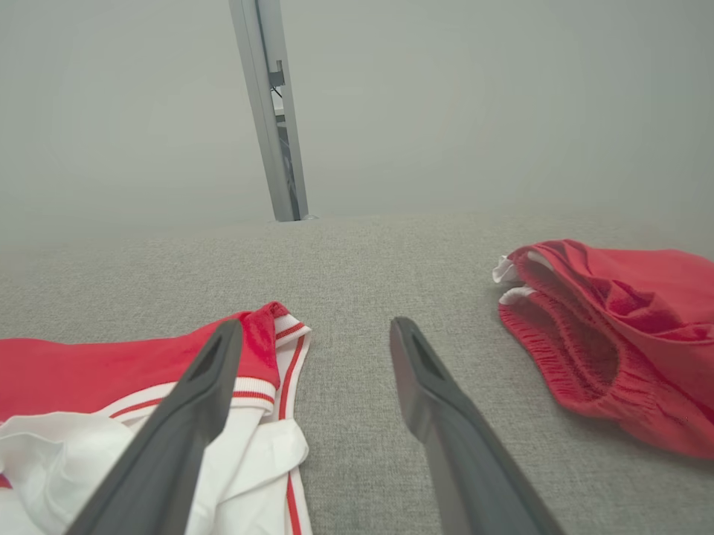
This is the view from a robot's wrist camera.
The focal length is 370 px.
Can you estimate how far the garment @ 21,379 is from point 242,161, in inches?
21.2
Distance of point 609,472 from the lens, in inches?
6.4
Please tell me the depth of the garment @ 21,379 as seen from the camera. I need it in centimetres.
18.4
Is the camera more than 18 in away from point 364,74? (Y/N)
Y
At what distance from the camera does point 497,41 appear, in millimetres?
587
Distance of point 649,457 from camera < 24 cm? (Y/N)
Y
